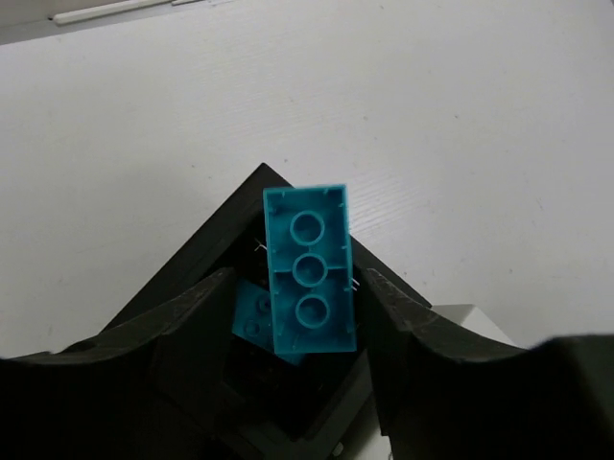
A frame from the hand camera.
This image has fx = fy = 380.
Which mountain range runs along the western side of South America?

The Andes run along the western side of South America.

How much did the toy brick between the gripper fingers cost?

The photo can't tell us that.

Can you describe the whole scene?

Two dark gripper fingers reach in from the bottom of the view, with a blue-teal toy brick between them showing its hollow underside. Below it is a black, open container with another brick of a similar color inside. The surface around them is pale and mostly bare.

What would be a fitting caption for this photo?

A gripper holds a toy brick above a dark container on a pale surface.

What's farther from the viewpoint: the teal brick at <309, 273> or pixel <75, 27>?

Pixel <75, 27>.

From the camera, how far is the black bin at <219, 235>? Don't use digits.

Seventeen centimetres.

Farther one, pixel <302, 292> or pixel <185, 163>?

Pixel <185, 163>.

